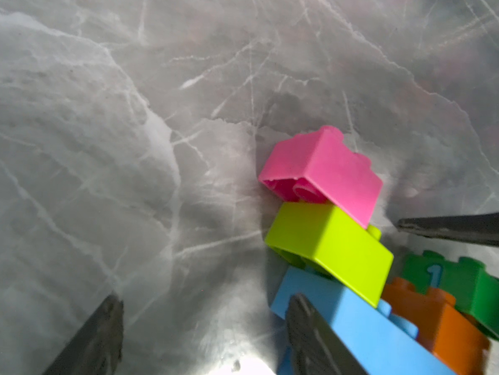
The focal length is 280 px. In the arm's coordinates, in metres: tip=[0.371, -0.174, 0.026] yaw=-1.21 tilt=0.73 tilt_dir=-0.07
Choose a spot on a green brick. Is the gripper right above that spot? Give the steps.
Green brick: at (486, 300)
Going straight down, the gripper lands at: (200, 297)
Error right in the picture ≈ 0.100 m
Error up in the picture ≈ -0.001 m
Picture right, in the arm's axes = (cos(yaw), sin(yaw)) = (cos(-1.21), sin(-1.21)) = (0.353, -0.936)
Picture up, in the arm's axes = (-sin(yaw), cos(yaw)) = (0.936, 0.353)
Move = error right × picture right + error up × picture up = 0.100 × (0.353, -0.936) + (-0.001) × (0.936, 0.353) = (0.034, -0.094) m
New position = tip + move = (0.371, -0.174) + (0.034, -0.094) = (0.405, -0.268) m
Distance to move = √(0.034² + (-0.094)²) = 0.100 m
Lined up (within 0.02 m)? 0.100 ≥ 0.02, so no
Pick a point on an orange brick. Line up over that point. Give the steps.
Orange brick: at (449, 335)
Going straight down, the gripper lands at: (200, 297)
Error right in the picture ≈ 0.082 m
Error up in the picture ≈ -0.010 m
Picture right, in the arm's axes = (cos(yaw), sin(yaw)) = (cos(-1.21), sin(-1.21)) = (0.353, -0.936)
Picture up, in the arm's axes = (-sin(yaw), cos(yaw)) = (0.936, 0.353)
Move = error right × picture right + error up × picture up = 0.082 × (0.353, -0.936) + (-0.010) × (0.936, 0.353) = (0.020, -0.080) m
New position = tip + move = (0.371, -0.174) + (0.020, -0.080) = (0.391, -0.254) m
Distance to move = √(0.020² + (-0.080)²) = 0.082 m
Lined up before moving (within 0.02 m)? 0.082 ≥ 0.02, so no
